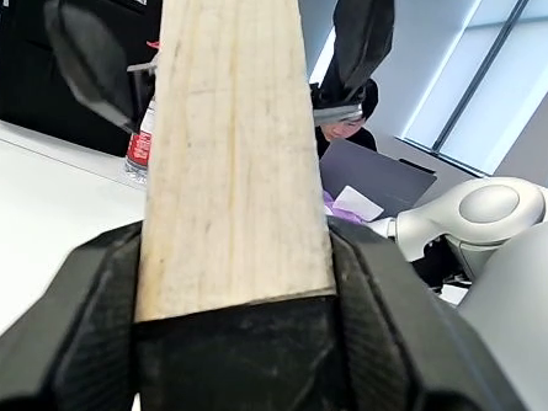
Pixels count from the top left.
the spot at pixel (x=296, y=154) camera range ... 9.1 centimeters.
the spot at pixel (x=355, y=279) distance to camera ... 6.8 centimeters.
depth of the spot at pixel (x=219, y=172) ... 8.7 centimeters.
